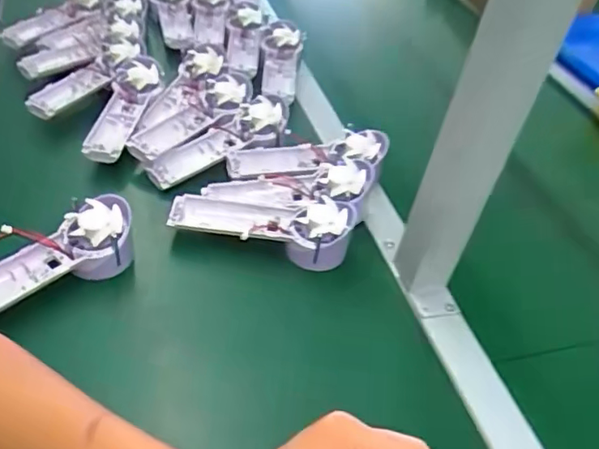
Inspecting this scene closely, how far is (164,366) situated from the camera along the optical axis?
0.558 m

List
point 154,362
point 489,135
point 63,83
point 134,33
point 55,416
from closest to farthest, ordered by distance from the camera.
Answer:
1. point 55,416
2. point 489,135
3. point 154,362
4. point 63,83
5. point 134,33

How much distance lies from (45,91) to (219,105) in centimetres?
19.6

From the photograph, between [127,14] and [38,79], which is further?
[127,14]

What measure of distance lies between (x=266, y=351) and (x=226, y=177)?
0.595 feet

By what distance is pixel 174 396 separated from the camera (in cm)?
55.5

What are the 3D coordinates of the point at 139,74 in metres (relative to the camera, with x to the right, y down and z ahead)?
(-0.186, -0.175, 0.647)

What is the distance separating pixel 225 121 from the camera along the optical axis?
2.090ft

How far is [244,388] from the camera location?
55.6cm

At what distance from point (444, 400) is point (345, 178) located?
0.739ft

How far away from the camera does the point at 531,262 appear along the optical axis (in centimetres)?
69.3

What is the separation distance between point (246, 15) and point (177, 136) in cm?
27.5

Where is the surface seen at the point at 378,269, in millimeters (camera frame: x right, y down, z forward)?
(73, 41, 525)

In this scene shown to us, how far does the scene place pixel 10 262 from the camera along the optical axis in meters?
0.460

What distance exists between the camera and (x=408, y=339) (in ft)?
1.619

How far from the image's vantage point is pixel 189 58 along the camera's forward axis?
2.231 ft

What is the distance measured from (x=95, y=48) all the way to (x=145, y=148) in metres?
0.197

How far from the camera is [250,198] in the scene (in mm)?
568

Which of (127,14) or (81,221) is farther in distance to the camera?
(127,14)

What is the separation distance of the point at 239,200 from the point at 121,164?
5.67 inches

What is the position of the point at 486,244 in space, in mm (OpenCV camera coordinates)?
(222, 24, 685)

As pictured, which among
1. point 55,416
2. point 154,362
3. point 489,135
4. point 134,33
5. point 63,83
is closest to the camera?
point 55,416

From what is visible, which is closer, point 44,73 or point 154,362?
point 154,362
